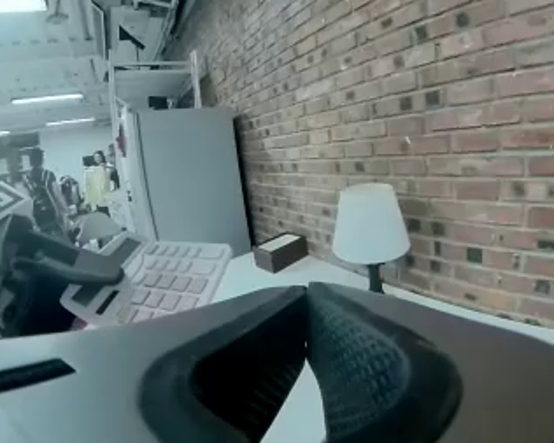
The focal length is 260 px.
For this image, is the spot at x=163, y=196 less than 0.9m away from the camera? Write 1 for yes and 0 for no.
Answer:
0
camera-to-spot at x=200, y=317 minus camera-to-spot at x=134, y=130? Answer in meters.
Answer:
around -1.03m
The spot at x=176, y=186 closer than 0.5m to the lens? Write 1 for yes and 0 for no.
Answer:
0
